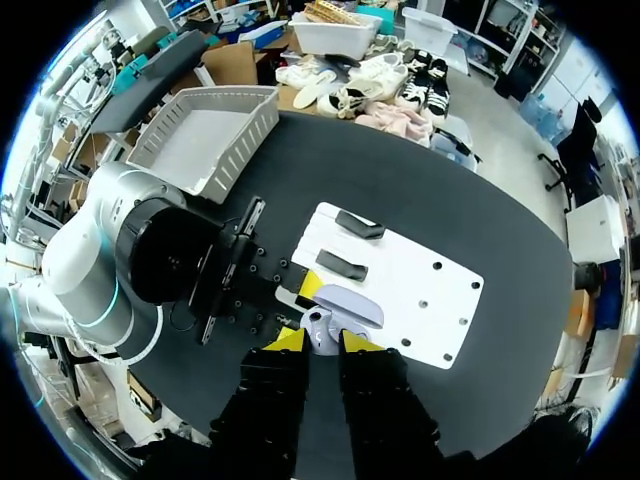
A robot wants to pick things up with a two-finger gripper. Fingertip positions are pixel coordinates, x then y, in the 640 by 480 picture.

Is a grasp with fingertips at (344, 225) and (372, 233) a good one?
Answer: No

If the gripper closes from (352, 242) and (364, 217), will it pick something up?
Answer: Yes

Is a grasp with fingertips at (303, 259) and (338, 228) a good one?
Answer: No

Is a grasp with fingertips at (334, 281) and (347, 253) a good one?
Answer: Yes

